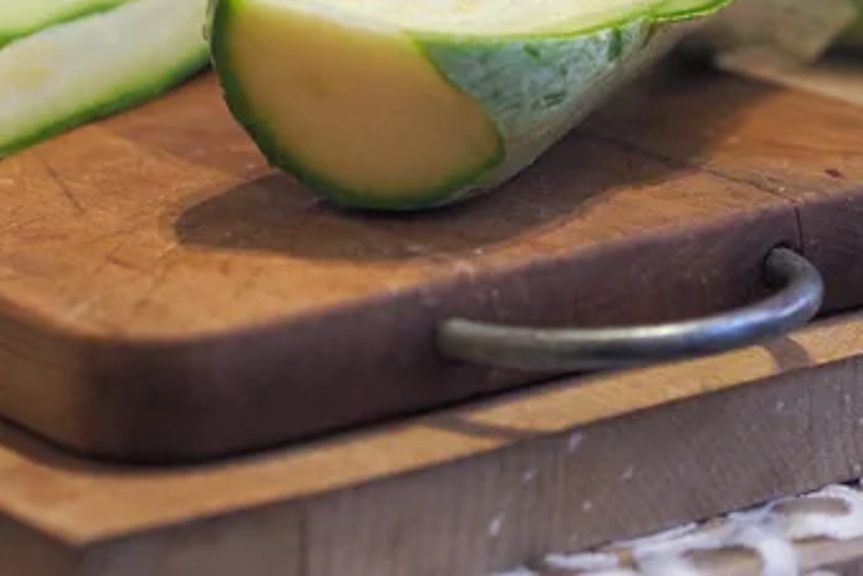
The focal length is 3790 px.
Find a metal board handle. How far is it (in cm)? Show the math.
Pixel: (643, 338)
Opposite edges: (445, 353), (821, 303)
Size in pixels = √((821 - 445)² + (353 - 303)²) = 379 px
Real size ≈ 8.2 cm
Distance = focal length × real size / size in pixels = 3790 × 8.2 / 379 = 82.0 cm
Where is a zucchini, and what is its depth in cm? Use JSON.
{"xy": [501, 29], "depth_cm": 86.7}
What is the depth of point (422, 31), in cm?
85.3
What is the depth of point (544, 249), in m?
0.851
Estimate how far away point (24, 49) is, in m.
0.937
